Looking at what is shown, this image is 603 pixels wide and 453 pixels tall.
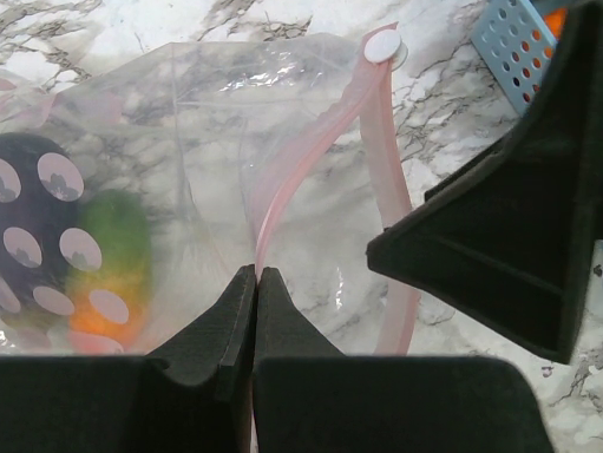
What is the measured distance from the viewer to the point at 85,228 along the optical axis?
331mm

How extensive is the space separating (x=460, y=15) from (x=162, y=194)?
29.6 cm

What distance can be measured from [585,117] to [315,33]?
319mm

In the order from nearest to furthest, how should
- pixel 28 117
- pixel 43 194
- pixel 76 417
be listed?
pixel 76 417, pixel 43 194, pixel 28 117

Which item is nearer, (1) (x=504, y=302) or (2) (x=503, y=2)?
(1) (x=504, y=302)

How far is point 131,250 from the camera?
0.341m

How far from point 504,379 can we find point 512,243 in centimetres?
12.3

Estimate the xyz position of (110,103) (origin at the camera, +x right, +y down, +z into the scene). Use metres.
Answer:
(-0.157, -0.101, 0.371)

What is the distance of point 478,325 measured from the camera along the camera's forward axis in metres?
0.363

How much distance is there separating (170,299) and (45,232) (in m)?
0.101

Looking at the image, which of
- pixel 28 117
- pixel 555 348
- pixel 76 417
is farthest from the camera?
pixel 28 117

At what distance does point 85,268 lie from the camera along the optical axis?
0.330 meters

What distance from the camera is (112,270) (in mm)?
336

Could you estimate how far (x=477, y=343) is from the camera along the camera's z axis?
0.361 meters

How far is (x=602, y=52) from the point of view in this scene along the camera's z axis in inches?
3.98

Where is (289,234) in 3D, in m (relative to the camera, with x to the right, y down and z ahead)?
(-0.010, 0.006, 0.365)

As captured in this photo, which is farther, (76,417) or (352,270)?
(352,270)

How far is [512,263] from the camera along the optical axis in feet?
0.484

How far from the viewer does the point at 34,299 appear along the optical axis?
334 millimetres

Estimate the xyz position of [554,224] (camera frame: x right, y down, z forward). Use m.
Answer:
(0.072, -0.001, 0.134)

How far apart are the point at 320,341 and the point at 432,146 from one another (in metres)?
0.325

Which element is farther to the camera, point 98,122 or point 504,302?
point 98,122

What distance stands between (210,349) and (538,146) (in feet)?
0.320
